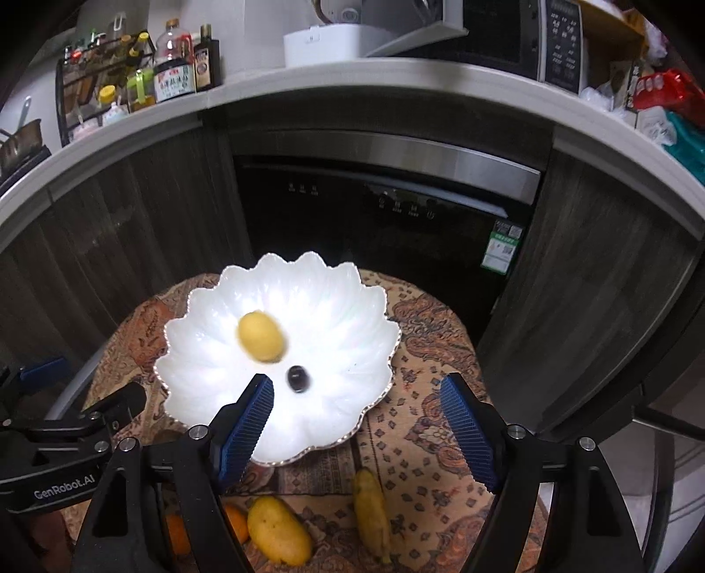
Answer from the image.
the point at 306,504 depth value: 21.1 cm
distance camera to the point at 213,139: 47.6 cm
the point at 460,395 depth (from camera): 9.5 cm
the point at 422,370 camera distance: 32.3 cm
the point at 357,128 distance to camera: 35.5 cm
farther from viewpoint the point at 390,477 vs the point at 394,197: The point at 394,197
